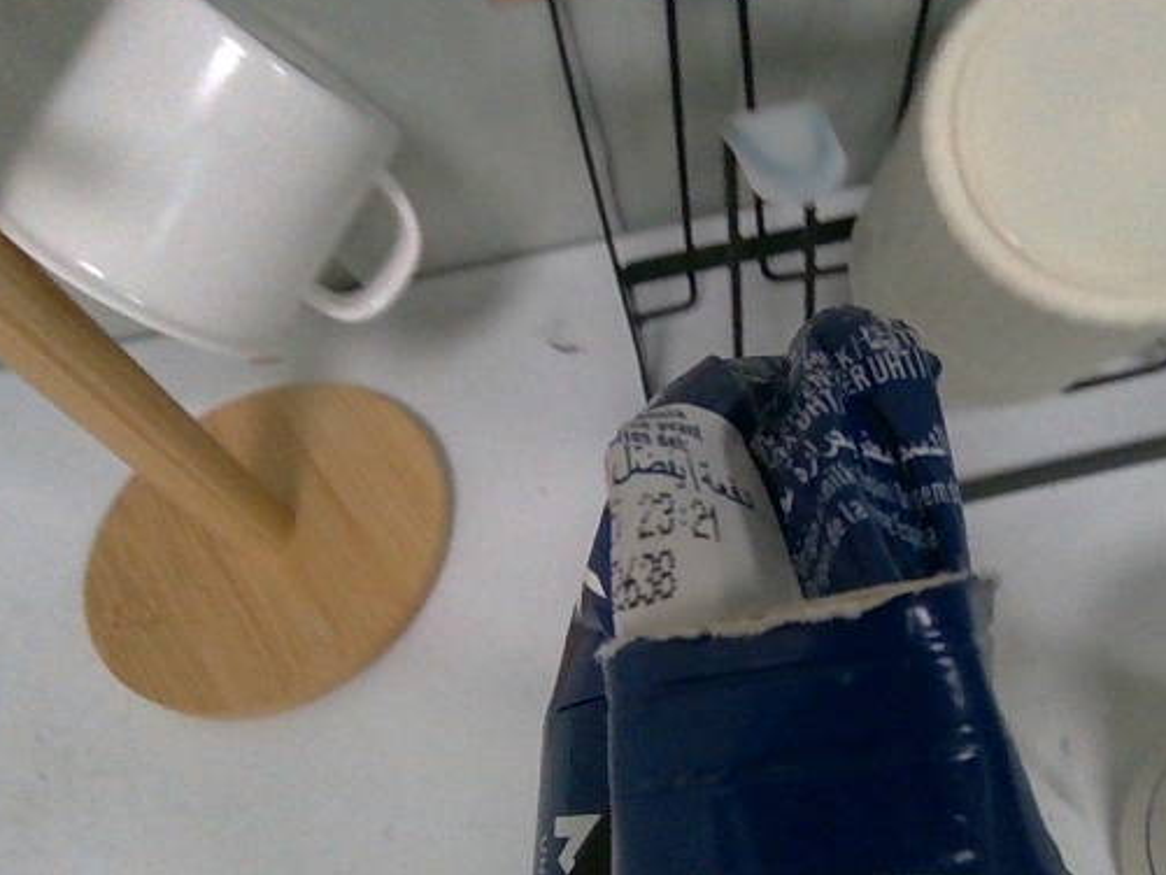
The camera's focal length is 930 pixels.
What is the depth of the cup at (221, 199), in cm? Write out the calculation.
Actual size ≈ 6.7 cm
Edges: (142, 323), (306, 68)
Apparent size = √((306 − 142)² + (323 − 68)²) = 303 px
Depth = focal length × actual size ÷ apparent size = 930 × 6.7 ÷ 303 = 20.6 cm
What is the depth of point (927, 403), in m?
0.073
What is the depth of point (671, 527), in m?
0.065
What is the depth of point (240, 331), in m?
0.226
